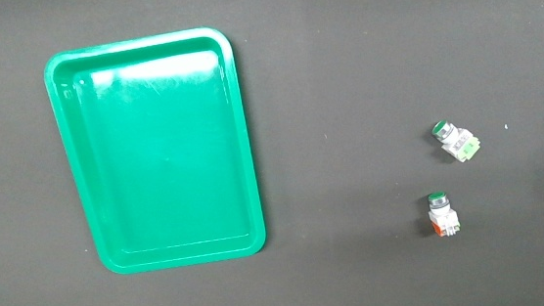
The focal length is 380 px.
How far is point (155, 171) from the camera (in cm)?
57.9
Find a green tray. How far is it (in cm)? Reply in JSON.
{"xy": [149, 112], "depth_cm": 55.6}
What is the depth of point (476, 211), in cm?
59.7
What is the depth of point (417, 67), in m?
0.539
